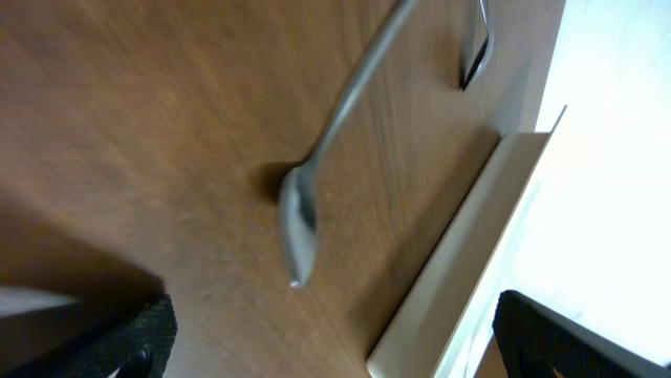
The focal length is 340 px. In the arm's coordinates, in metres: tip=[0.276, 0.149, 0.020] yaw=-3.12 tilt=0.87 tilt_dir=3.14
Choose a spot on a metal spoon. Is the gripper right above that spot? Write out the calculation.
Metal spoon: at (297, 192)
Where the gripper would land: (248, 253)
Gap right in the picture ≈ 0.016 m
Gap up in the picture ≈ 0.020 m
Picture right, in the arm's axes = (cos(yaw), sin(yaw)) = (cos(-3.12), sin(-3.12)) = (-1.000, -0.022)
Picture up, in the arm's axes = (-sin(yaw), cos(yaw)) = (0.022, -1.000)
Move = gap right × picture right + gap up × picture up = 0.016 × (-1.000, -0.022) + 0.020 × (0.022, -1.000) = (-0.016, -0.020) m
Target = tip + move = (0.276, 0.149) + (-0.016, -0.020) = (0.260, 0.129) m
Distance to move = √((-0.016)² + (-0.020)²) = 0.026 m
Lined up (within 0.02 m)? 0.026 ≥ 0.02, so no
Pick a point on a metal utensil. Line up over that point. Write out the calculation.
Metal utensil: at (483, 57)
Where the gripper would land: (248, 253)
Gap right in the picture ≈ 0.162 m
Gap up in the picture ≈ 0.053 m
Picture right, in the arm's axes = (cos(yaw), sin(yaw)) = (cos(-3.12), sin(-3.12)) = (-1.000, -0.022)
Picture up, in the arm's axes = (-sin(yaw), cos(yaw)) = (0.022, -1.000)
Move = gap right × picture right + gap up × picture up = 0.162 × (-1.000, -0.022) + 0.053 × (0.022, -1.000) = (-0.161, -0.057) m
Target = tip + move = (0.276, 0.149) + (-0.161, -0.057) = (0.115, 0.092) m
Distance to move = √((-0.161)² + (-0.057)²) = 0.171 m
Lined up before the move (within 0.02 m)? 0.171 ≥ 0.02, so no
